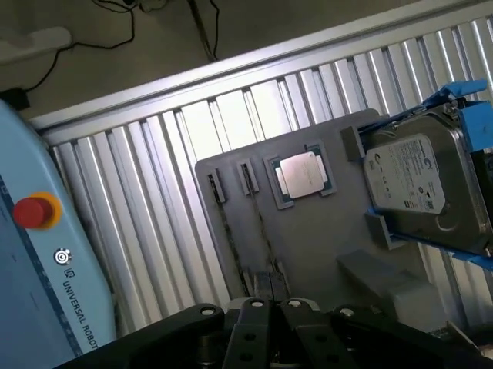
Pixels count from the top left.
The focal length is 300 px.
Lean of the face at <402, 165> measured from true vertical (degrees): 1°
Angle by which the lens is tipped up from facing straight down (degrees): 0°
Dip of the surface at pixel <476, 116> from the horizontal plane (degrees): 6°
